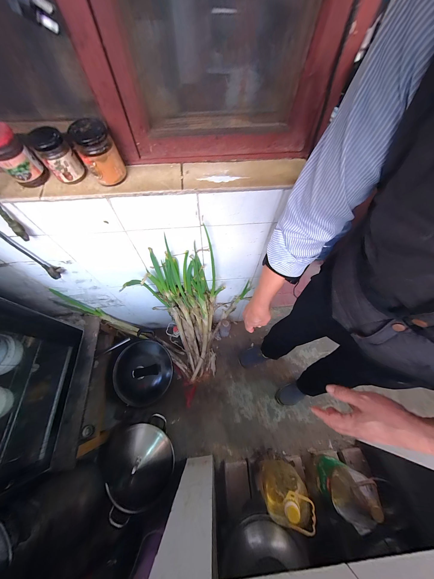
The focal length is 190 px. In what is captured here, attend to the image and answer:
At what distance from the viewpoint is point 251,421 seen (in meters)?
1.032

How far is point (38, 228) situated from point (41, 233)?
0.017m

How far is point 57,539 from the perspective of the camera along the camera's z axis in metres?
0.719

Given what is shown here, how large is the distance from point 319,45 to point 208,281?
24.52 inches

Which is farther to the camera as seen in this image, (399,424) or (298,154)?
(298,154)

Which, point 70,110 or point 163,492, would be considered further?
point 163,492

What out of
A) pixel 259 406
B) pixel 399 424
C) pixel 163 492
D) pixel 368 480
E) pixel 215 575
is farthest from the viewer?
pixel 259 406

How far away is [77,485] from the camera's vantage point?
0.739 metres

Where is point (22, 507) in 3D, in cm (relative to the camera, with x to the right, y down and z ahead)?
(-57.0, 63.9, 55.5)

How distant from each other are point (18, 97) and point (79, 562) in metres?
1.477

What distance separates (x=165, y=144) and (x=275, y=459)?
1.305 m

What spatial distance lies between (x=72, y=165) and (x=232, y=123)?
0.341 metres

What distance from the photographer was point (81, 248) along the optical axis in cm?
55.0

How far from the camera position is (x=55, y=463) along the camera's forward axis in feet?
2.213

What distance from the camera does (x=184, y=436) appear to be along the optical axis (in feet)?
3.232

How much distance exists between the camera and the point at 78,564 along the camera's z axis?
0.721 m

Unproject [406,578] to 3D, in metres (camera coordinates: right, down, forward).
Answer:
(0.316, 0.481, 0.316)

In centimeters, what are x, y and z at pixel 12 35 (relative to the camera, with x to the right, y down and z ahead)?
(-29.9, -37.0, 27.6)

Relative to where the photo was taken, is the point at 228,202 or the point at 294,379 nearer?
the point at 228,202

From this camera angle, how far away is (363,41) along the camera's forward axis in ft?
1.000

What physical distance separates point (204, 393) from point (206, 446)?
239 millimetres

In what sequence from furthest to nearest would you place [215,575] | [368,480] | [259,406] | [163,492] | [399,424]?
1. [259,406]
2. [163,492]
3. [368,480]
4. [215,575]
5. [399,424]

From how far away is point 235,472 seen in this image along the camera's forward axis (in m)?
0.894
